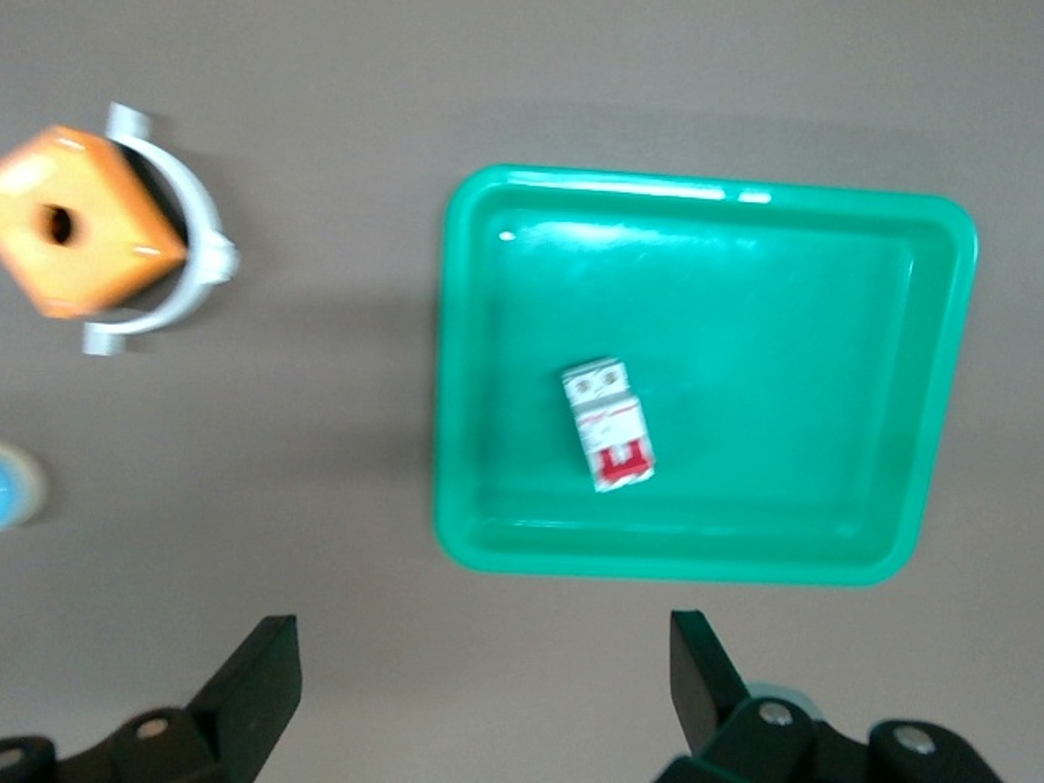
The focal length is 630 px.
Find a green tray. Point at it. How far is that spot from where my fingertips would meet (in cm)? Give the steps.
Where the fingertips would meet: at (484, 623), depth ≈ 16.4 cm
Green tray: at (930, 408), depth ≈ 41.0 cm
Ahead = object depth - fingertip depth = 41.0 - 16.4 = 24.6 cm
Right of the fingertips ≈ 27.6 cm
Down from the fingertips ≈ -5.0 cm
Distance = √(ahead² + right² + down²) = √(24.6² + 27.6² + (-5.0)²) = 37.3 cm
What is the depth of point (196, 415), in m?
0.428
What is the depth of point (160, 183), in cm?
38.7
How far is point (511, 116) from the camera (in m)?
0.391
